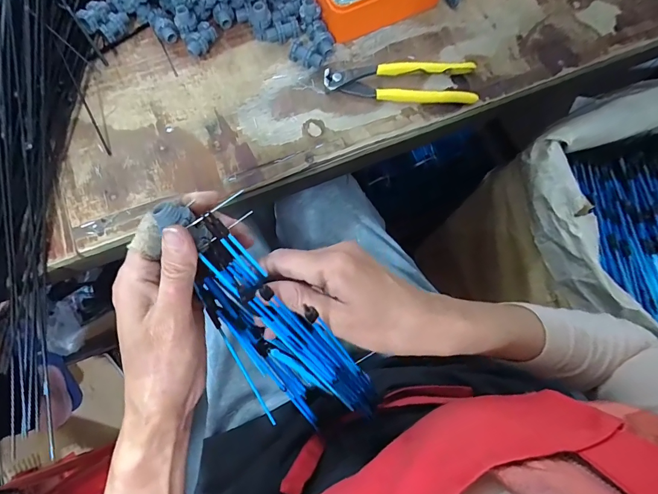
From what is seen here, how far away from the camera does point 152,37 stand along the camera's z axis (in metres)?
0.438

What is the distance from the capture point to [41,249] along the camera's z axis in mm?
362

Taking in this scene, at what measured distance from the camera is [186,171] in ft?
1.292

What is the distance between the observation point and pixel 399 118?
420mm

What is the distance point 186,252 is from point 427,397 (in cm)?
32.9

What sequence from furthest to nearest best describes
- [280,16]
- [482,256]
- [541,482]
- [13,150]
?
[482,256] → [280,16] → [13,150] → [541,482]

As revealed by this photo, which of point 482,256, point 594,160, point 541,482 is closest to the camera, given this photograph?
point 541,482

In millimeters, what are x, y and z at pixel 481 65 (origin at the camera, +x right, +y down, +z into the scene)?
(170, -204, 439)

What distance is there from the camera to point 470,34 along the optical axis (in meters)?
0.450

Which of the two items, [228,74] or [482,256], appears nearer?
[228,74]

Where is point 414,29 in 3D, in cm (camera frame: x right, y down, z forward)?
(9.7, -25.1, 44.4)

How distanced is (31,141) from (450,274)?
0.672 meters

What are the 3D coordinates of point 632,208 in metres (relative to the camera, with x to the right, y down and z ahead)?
(0.399, -0.052, 0.532)

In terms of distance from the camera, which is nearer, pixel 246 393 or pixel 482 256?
pixel 246 393

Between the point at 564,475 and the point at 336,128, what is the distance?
1.137 feet

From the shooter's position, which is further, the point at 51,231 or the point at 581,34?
the point at 581,34

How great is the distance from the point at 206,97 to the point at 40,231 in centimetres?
22.6

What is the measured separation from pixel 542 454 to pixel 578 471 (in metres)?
0.016

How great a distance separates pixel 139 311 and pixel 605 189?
57.7 centimetres

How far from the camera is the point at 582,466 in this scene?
205 mm

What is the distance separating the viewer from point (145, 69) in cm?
42.6

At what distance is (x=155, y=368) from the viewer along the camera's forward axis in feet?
0.705

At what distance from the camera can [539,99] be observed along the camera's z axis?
0.801 meters
